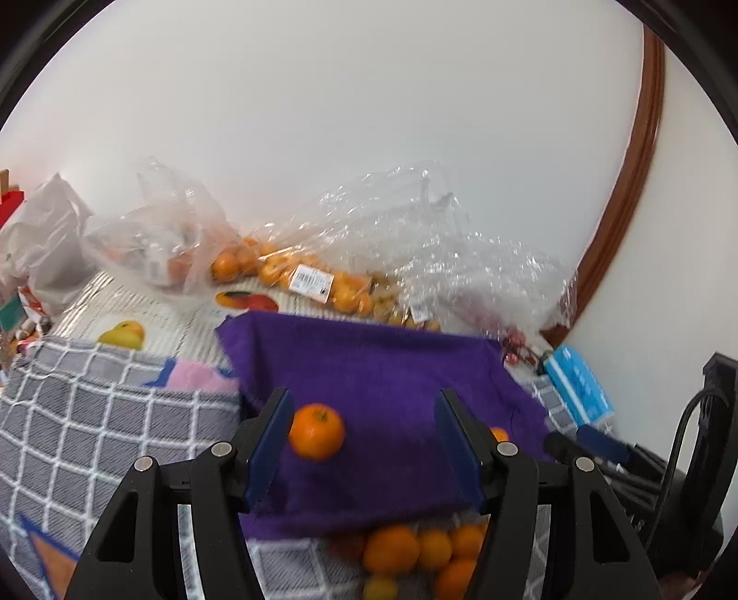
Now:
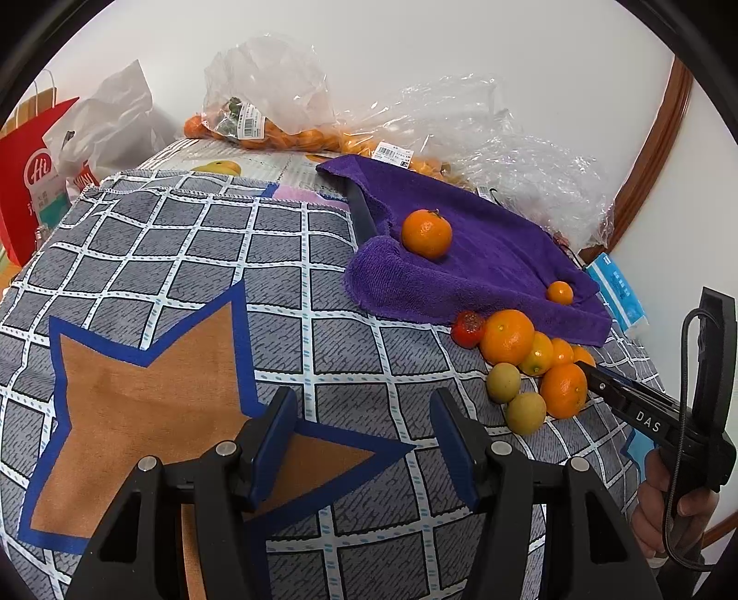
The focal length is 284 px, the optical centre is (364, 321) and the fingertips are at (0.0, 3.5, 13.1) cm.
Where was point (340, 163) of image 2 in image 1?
[231, 333]
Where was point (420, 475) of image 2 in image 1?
out of view
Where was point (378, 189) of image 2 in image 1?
[278, 356]
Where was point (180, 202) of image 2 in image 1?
[88, 392]
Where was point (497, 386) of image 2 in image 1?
[369, 598]
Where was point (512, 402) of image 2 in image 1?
out of view
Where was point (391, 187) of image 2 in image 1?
[295, 346]
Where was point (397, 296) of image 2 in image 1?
[275, 526]
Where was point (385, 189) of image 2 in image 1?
[288, 351]
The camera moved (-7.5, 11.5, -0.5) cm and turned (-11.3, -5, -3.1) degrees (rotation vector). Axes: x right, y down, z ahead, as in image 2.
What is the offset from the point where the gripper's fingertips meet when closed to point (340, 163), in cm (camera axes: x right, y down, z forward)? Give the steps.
Same point in image 1: (231, 333)
Lens distortion: too large to triangulate
Depth by eye ≈ 25.4 cm
Right of the camera ≈ -2.5 cm
Down from the camera ≈ -15.9 cm
From the fingertips = (right, down, depth) - fingertips = (-2.5, -15.9, 25.4) - (0.0, 3.5, 13.1) = (-2.5, -19.4, 12.3) cm
Between the fingers? no
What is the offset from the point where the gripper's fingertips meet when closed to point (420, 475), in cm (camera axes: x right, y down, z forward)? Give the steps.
Same point in image 1: out of view, so can't triangulate
Depth by eye ≈ 11.2 cm
Right of the camera ≈ 2.5 cm
Down from the camera ≈ 6.9 cm
From the fingertips = (right, down, depth) - fingertips = (2.5, 6.9, 11.2) - (0.0, 3.5, 13.1) = (2.5, 3.4, -1.9) cm
Between the fingers? no
